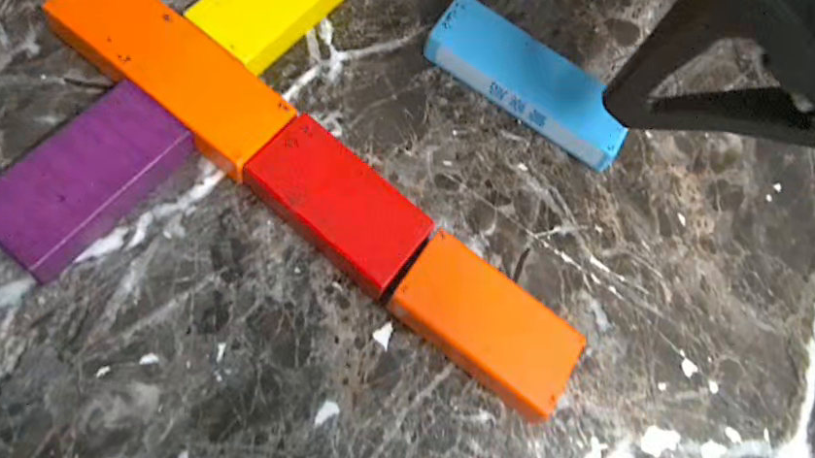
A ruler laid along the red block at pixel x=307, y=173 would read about 60 mm.
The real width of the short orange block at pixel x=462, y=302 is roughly 31 mm.
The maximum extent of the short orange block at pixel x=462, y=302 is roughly 61 mm.
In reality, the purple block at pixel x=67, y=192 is 32 mm wide.
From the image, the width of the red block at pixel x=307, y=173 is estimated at 30 mm.
